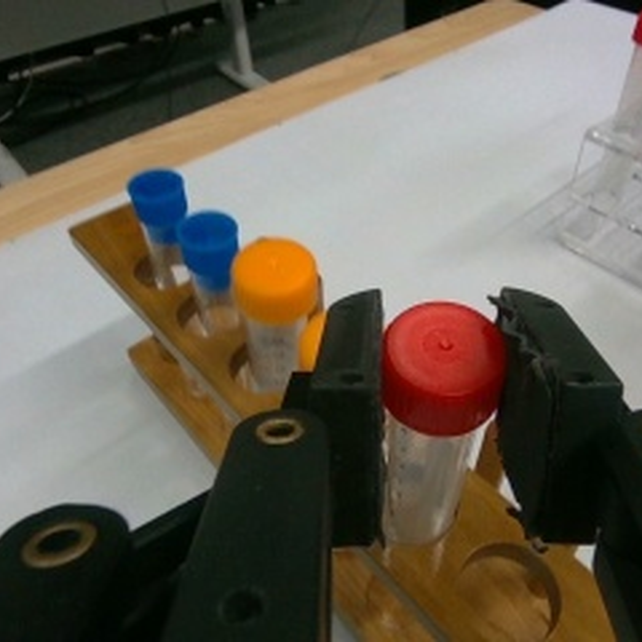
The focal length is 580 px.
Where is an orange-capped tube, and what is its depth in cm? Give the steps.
Pixel: (274, 268)
Opposite edges: (244, 315), (308, 315)
Apparent size = 308 - 244 = 64 px
Real size: about 1.6 cm
Depth = focal length * real size / apparent size = 580 * 1.6 / 64 = 14.5 cm
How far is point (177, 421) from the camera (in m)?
0.25
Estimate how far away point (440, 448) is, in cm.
9.6
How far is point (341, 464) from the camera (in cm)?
7.8
